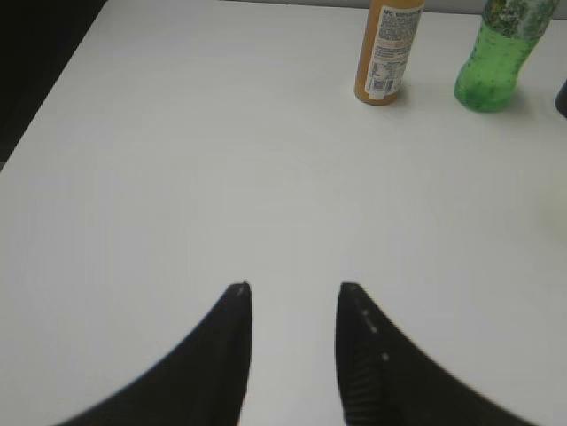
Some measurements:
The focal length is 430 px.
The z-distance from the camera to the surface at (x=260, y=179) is 42.0 cm.
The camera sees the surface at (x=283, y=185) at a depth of 41.6 cm.
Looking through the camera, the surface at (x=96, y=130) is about 45.5 cm away.
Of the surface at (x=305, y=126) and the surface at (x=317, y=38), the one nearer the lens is the surface at (x=305, y=126).
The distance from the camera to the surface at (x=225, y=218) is 39.0 cm.
